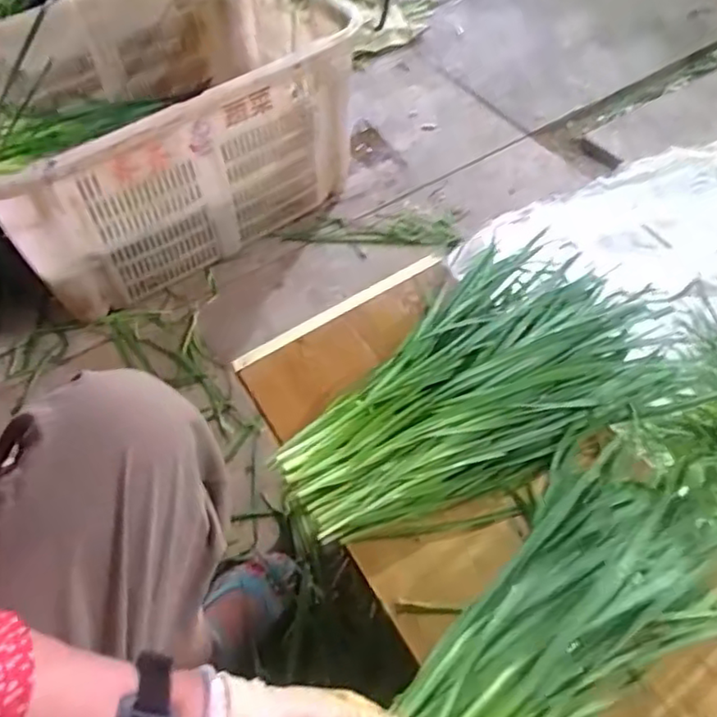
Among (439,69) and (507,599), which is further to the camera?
(439,69)

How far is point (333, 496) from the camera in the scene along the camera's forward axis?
0.610m

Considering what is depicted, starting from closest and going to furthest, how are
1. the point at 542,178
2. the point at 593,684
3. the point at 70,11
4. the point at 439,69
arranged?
the point at 593,684 → the point at 70,11 → the point at 542,178 → the point at 439,69

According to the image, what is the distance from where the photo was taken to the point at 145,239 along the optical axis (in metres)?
1.012

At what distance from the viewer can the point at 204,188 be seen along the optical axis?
101.2 cm

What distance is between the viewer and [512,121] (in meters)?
1.437

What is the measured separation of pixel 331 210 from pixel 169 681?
3.418 ft

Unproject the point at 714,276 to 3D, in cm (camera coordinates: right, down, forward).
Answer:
(62.6, -14.8, 113.1)

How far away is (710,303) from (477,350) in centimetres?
62.5

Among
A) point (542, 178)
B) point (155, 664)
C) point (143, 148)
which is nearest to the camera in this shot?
point (155, 664)

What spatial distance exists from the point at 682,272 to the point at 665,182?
0.718ft

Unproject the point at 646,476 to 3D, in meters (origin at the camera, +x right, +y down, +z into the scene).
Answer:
(0.284, 0.115, 0.644)

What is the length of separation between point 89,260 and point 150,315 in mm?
181

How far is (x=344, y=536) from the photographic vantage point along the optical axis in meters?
0.626

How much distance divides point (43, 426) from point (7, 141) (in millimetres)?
951

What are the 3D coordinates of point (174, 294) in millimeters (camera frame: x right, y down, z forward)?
(-349, -121, 1154)

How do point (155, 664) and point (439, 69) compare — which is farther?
point (439, 69)

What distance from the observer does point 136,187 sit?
3.057 ft

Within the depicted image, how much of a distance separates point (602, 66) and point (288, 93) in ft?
3.142

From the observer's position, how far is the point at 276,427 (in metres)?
0.712

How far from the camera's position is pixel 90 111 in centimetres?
120.0

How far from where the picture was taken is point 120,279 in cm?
104.4

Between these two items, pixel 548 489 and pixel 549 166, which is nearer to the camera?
pixel 548 489
